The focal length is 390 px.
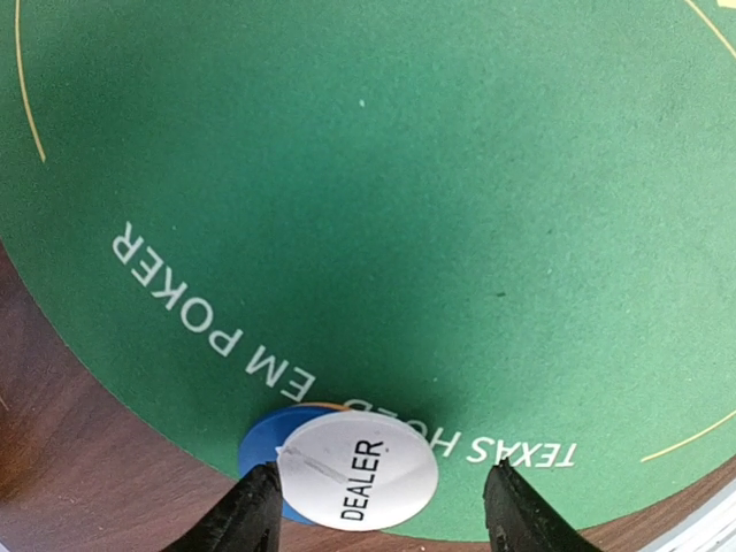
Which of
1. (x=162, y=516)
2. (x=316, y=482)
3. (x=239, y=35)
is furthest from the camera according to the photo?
(x=162, y=516)

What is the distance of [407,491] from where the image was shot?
0.101m

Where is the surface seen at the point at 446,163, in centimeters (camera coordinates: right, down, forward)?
(1.6, -2.9, 8.8)

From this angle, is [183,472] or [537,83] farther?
[183,472]

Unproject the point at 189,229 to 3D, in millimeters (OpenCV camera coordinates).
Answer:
(-49, -15, 91)

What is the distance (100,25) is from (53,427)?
0.481 feet

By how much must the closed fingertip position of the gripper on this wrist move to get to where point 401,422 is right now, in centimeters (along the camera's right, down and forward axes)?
(0.5, -1.6, 0.5)

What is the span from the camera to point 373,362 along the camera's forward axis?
4.05 inches

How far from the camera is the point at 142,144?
84 millimetres

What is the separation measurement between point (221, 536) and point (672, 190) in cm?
14.3

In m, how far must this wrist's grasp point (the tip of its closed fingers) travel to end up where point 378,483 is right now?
0.007

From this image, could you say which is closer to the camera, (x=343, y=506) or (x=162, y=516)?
(x=343, y=506)

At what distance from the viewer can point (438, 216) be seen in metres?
0.092

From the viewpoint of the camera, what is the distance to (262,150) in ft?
0.282

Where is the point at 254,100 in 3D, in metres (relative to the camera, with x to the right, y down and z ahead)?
(-0.030, -0.045, 0.082)

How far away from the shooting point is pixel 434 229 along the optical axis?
0.093 metres

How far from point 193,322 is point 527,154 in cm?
9.8

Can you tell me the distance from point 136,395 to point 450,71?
131 millimetres

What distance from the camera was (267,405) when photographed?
0.107 m

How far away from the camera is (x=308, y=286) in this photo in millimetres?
96

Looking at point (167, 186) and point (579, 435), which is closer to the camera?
point (167, 186)

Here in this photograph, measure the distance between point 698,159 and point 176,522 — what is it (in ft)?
0.764

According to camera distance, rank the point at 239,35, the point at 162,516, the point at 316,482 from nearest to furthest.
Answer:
the point at 239,35 < the point at 316,482 < the point at 162,516

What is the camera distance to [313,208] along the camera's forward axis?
0.091 metres

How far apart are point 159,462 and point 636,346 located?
16.9 centimetres

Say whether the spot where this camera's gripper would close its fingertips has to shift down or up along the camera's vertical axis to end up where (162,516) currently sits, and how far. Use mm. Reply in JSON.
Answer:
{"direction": "down", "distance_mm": 44}

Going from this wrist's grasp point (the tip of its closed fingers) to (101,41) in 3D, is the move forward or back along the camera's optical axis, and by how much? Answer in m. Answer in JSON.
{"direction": "back", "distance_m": 0.020}
